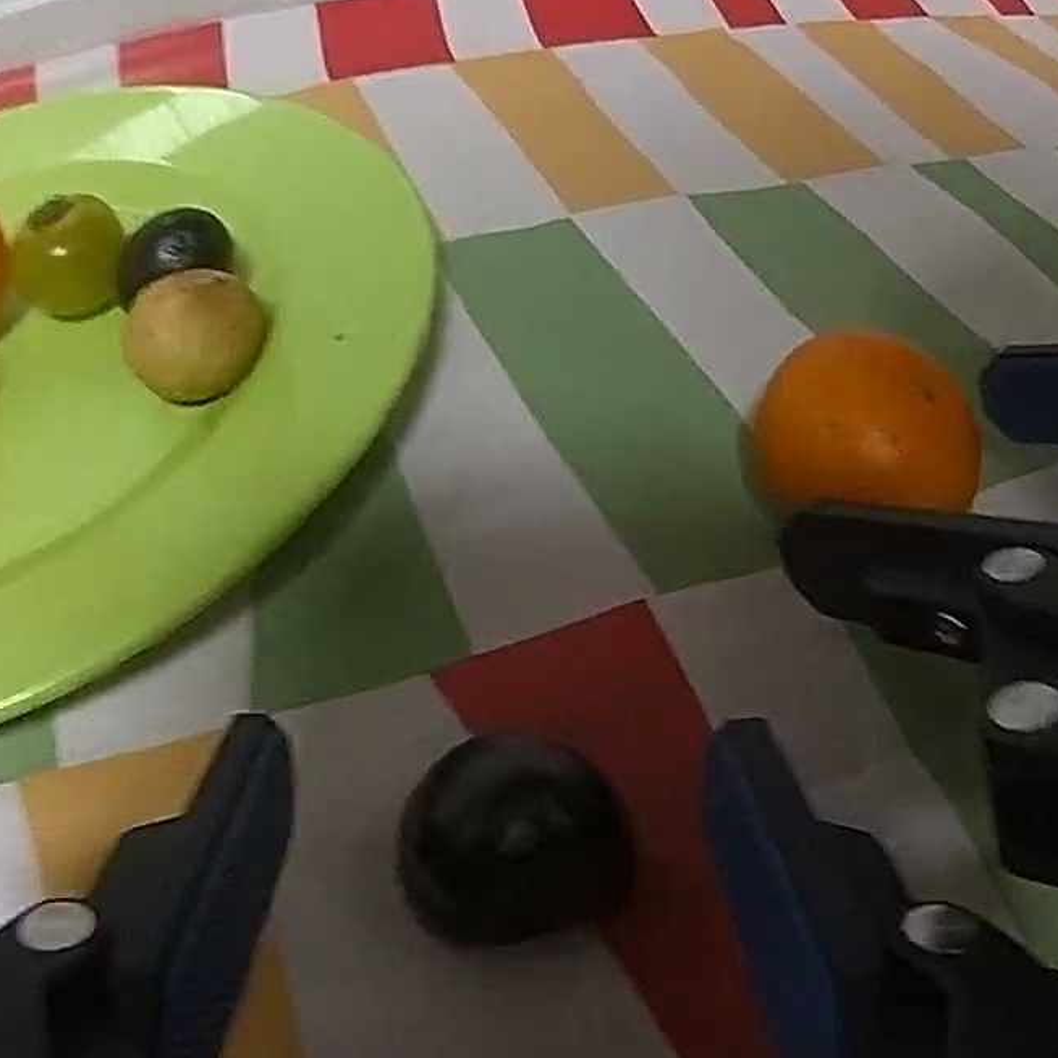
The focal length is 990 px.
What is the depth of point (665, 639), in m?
0.16
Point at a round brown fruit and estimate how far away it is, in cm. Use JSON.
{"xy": [198, 327], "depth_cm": 17.8}
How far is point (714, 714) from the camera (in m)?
0.15
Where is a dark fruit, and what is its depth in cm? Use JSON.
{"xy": [512, 838], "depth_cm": 11.2}
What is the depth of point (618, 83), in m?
0.30
